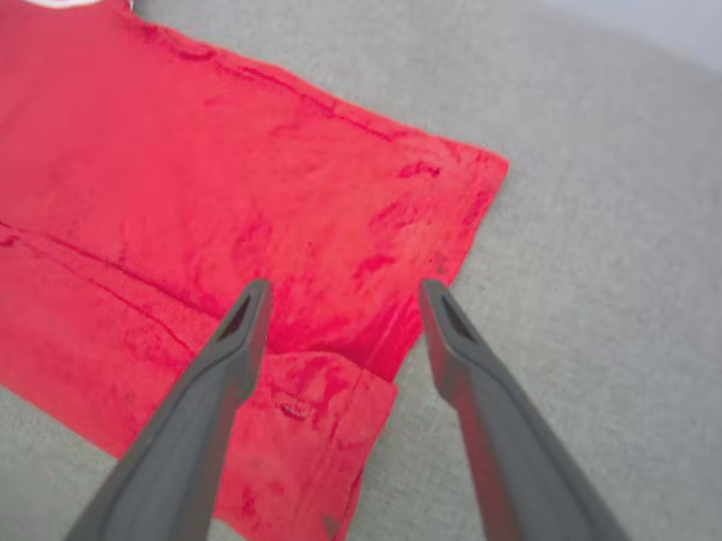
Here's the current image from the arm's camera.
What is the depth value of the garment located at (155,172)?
The garment located at (155,172) sits about 0.209 metres away.
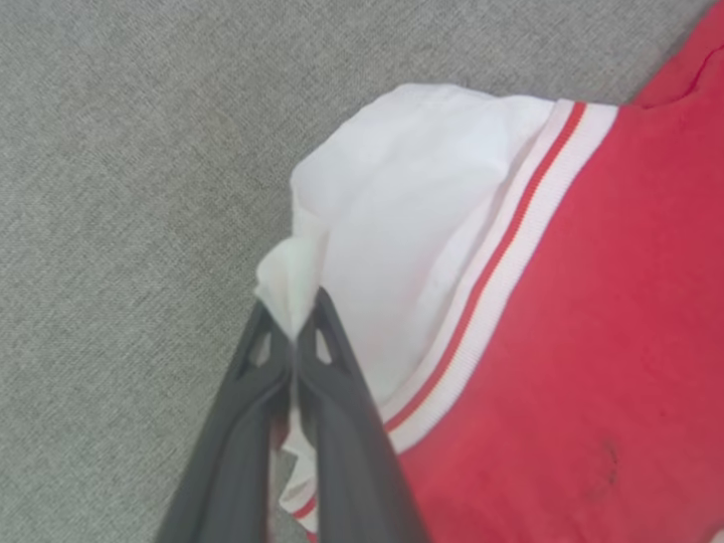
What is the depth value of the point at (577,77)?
The point at (577,77) sits about 0.168 metres away.
